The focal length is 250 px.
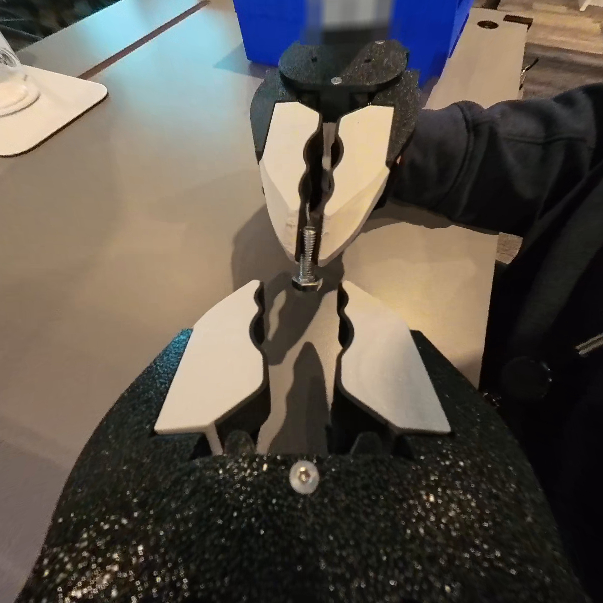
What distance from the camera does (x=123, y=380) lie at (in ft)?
0.598

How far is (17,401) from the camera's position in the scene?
6.93 inches

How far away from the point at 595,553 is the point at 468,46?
0.619 metres

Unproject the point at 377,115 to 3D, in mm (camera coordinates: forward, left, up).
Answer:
(132, -40, 97)

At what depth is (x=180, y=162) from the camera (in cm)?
29.0

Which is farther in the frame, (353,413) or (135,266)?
(135,266)

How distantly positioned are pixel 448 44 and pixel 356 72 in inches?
10.14

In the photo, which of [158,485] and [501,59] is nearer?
[158,485]

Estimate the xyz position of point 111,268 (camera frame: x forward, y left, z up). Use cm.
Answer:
(22.6, 17.0, 2.9)

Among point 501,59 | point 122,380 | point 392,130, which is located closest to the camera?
point 392,130

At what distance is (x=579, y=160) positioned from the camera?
19.8 cm

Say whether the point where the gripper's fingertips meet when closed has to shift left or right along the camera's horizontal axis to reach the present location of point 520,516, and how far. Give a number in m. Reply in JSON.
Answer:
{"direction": "right", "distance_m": 0.041}

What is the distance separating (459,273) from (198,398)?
22.9 cm

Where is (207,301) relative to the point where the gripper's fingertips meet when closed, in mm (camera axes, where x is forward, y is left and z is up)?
(66, 78, -9)

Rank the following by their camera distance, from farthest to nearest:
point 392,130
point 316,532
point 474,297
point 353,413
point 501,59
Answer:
point 501,59 > point 474,297 > point 392,130 > point 353,413 > point 316,532

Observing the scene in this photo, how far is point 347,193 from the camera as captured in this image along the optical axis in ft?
0.381

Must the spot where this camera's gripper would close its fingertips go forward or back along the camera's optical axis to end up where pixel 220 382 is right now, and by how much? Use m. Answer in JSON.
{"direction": "back", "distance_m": 0.071}

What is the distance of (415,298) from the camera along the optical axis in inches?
8.26

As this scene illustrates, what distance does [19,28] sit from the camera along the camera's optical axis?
1925mm

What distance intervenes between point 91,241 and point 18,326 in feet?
0.297

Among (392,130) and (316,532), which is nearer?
(316,532)

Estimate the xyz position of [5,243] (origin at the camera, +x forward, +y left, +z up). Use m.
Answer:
(0.239, 0.280, 0.055)

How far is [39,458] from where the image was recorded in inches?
6.34

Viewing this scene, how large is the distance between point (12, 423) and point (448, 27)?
52.8 cm

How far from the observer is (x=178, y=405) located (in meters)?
0.067

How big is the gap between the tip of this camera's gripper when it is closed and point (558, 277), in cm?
17.9

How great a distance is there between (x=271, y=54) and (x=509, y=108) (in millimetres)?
338
